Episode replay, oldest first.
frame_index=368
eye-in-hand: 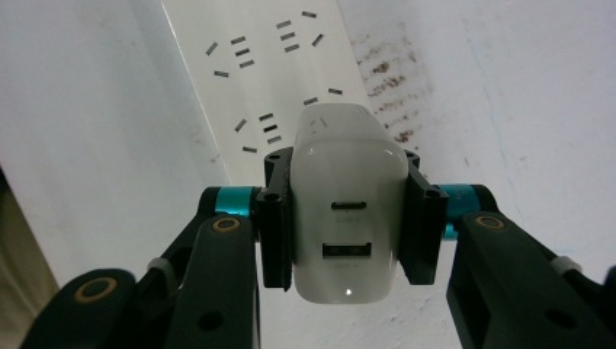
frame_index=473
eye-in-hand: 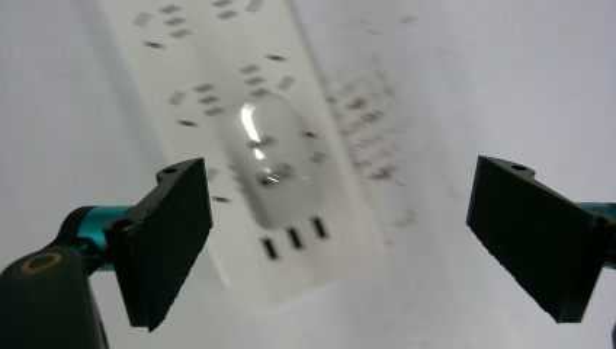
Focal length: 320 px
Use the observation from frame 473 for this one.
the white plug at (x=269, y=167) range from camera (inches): 6.4
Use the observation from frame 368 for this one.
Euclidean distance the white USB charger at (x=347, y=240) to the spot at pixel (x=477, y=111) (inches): 6.3
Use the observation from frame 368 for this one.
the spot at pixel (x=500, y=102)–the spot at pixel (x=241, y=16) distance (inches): 6.6
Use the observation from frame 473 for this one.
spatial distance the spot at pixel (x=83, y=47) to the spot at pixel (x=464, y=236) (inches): 10.1
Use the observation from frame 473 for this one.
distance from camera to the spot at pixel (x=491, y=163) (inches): 3.8
